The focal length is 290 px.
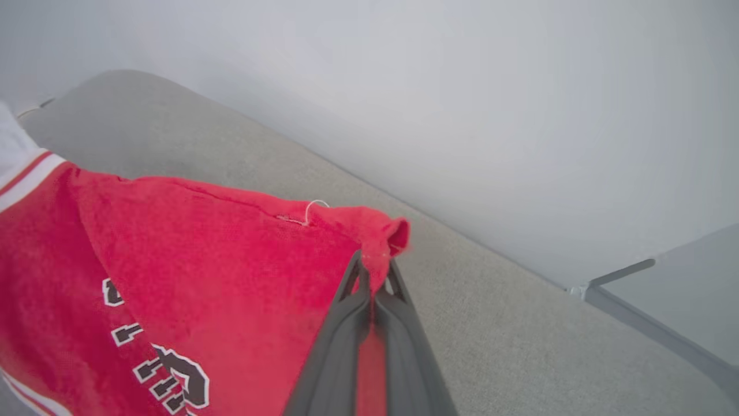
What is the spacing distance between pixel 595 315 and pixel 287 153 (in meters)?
0.45

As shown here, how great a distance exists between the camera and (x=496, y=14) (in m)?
0.27

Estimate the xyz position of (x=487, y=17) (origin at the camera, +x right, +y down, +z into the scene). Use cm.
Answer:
(11.8, -18.7, 27.8)

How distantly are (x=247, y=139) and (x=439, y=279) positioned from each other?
1.070 ft

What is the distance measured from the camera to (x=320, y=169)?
1.323ft

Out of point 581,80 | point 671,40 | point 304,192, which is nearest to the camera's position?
point 671,40

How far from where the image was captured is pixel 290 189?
0.38 metres

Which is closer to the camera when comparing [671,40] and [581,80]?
[671,40]

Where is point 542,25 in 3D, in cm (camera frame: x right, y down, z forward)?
(16.4, -17.1, 26.3)

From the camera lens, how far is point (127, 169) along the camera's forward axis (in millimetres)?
363

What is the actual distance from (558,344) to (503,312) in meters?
0.07

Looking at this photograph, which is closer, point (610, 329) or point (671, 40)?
point (671, 40)

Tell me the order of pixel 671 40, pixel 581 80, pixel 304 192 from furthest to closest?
pixel 304 192
pixel 581 80
pixel 671 40

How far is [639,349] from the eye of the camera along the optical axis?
327 millimetres

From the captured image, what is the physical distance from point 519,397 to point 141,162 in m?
0.52

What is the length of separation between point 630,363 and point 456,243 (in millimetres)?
238

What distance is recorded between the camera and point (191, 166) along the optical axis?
1.235 ft

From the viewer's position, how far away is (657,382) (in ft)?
1.02

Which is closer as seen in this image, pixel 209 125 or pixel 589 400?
pixel 589 400

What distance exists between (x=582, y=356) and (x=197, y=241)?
401 millimetres

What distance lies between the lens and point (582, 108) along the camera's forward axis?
30.0 cm

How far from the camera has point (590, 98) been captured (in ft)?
0.95

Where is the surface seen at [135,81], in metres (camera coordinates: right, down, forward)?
(-0.382, -0.207, 0.457)
